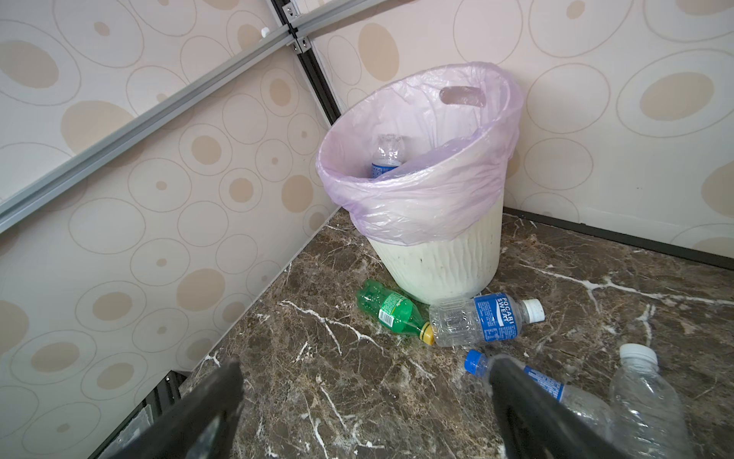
### To keep a napkin apart from the white-capped blue-label bottle near (481,319), which side of the photo, left or right, should it be placed on?
a) left b) right
a

### Going by the picture, should the white-capped blue-label bottle near (481,319) be shifted right or left to make it more off-centre?
a) right b) left
a

